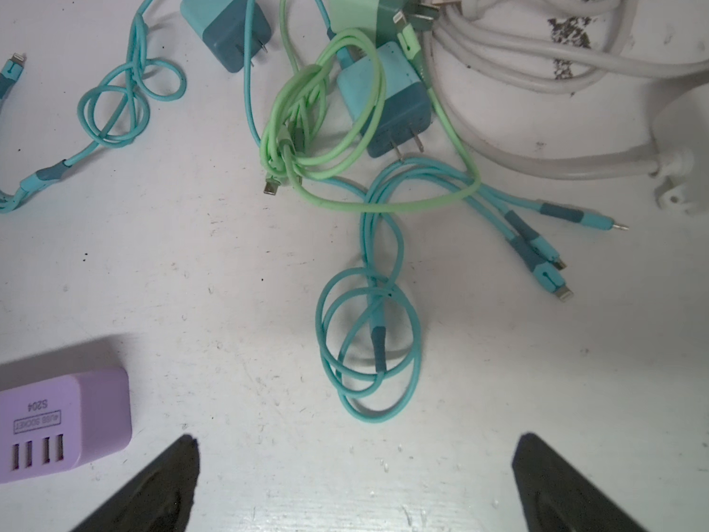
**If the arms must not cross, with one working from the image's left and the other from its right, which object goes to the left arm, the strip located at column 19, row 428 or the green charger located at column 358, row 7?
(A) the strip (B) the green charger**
A

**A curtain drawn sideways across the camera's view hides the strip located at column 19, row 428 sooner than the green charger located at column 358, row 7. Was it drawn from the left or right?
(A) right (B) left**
B

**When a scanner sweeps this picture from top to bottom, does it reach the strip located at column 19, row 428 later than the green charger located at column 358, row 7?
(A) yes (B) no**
A

